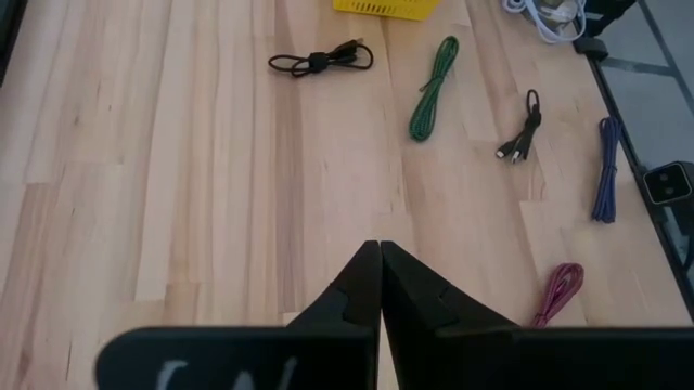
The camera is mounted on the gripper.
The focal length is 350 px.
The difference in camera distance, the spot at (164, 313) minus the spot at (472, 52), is -20 cm.
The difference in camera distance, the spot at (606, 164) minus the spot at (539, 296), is 8 cm.
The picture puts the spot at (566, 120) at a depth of 48 cm.
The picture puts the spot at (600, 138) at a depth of 48 cm.
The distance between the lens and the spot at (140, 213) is 31 cm.
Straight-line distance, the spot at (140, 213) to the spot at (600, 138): 57 cm.
